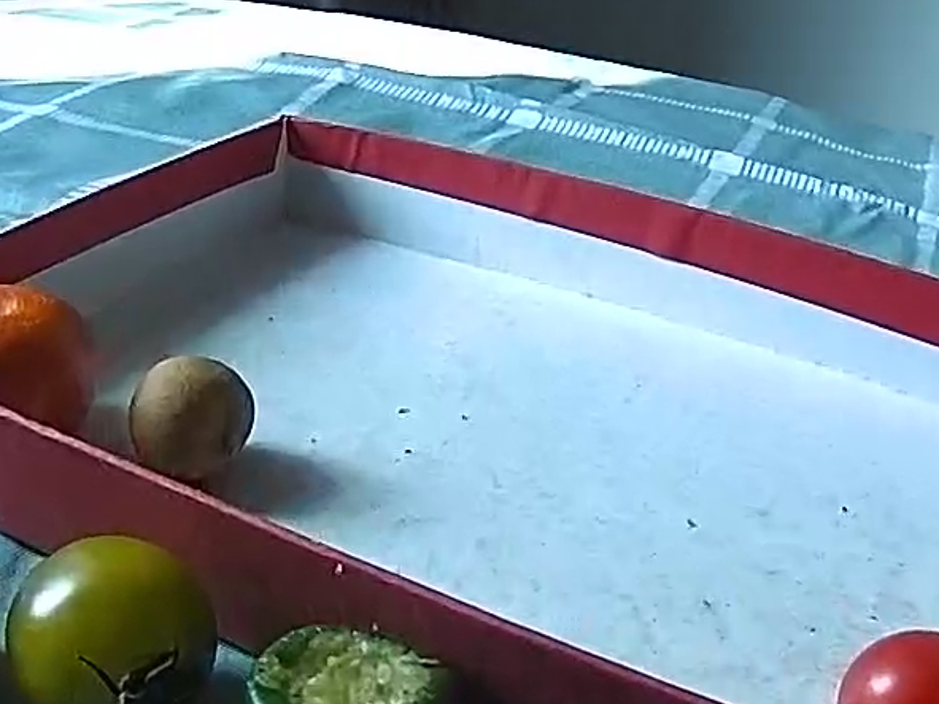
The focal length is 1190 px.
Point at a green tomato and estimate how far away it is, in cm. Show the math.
Pixel: (108, 623)
Endpoints: (18, 687), (204, 591)
Apparent span = sqrt((204 - 18)**2 + (687 - 591)**2) = 209 px
Actual span ~ 3.3 cm
Distance = focal length * actual span / apparent span = 1190 * 3.3 / 209 = 18.8 cm
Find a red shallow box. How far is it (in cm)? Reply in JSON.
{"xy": [637, 458], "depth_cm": 27.2}
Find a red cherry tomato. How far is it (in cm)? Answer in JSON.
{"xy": [912, 703], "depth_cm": 18.1}
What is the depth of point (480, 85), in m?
0.556
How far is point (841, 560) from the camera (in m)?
0.245
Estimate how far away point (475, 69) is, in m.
0.589
